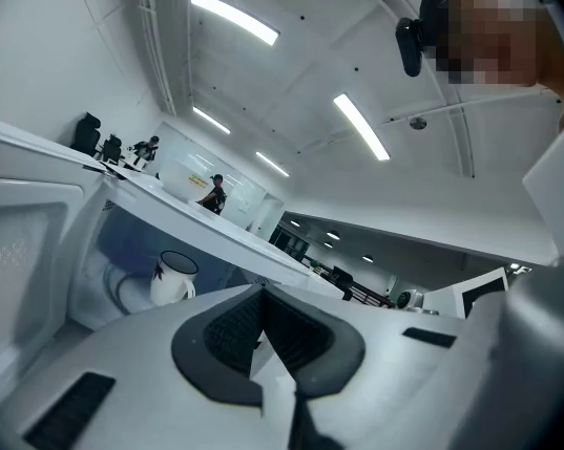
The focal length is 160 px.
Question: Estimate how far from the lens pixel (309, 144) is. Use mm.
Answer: The camera is 4032 millimeters from pixel (309, 144).

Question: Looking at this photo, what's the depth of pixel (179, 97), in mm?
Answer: 3283 millimeters.

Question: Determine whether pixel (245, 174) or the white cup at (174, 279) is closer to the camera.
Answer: It looks like the white cup at (174, 279) is nearer.

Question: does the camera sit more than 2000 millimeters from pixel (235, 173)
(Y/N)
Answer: Y.

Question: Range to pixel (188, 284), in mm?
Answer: Depth: 241 millimeters.

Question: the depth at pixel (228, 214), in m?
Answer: It's about 4.931 meters away.

